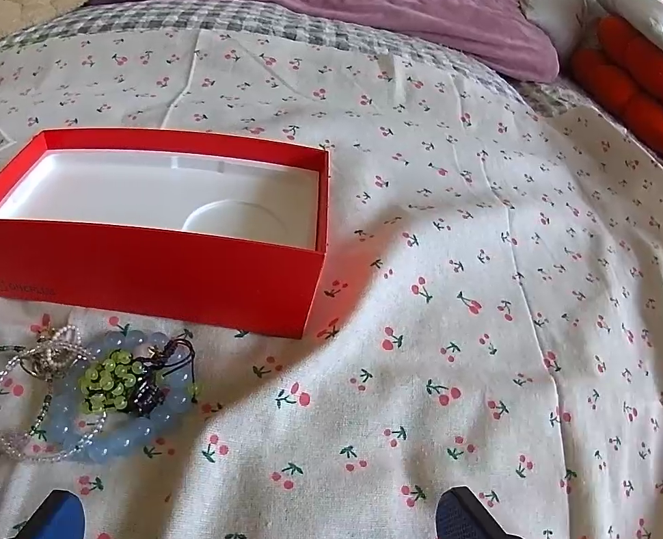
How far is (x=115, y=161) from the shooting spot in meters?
0.223

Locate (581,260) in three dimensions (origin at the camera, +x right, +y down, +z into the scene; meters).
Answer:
(0.223, -0.021, 0.331)

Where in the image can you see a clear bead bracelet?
[5,414]

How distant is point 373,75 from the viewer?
42.7cm

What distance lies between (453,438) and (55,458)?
0.187 m

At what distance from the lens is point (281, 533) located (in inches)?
5.48

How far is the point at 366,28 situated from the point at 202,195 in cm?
48.9

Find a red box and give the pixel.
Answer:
(151, 267)

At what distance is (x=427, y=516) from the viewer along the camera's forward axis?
0.160 m

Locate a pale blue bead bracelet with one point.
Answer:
(117, 434)

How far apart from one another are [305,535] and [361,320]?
0.107 metres

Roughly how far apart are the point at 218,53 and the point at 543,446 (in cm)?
44.2

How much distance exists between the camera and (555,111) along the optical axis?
0.571 metres

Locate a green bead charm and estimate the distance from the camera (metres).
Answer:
(106, 386), 0.155 metres

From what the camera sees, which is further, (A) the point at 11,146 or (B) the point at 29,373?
(A) the point at 11,146

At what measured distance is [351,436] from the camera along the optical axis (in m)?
0.180

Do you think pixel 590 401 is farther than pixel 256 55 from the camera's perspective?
No

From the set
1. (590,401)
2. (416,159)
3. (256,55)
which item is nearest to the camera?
(590,401)

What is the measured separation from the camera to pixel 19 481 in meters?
0.125

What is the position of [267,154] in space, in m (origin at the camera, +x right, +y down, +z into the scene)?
(-0.034, -0.067, 0.236)

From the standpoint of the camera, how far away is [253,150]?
234 mm
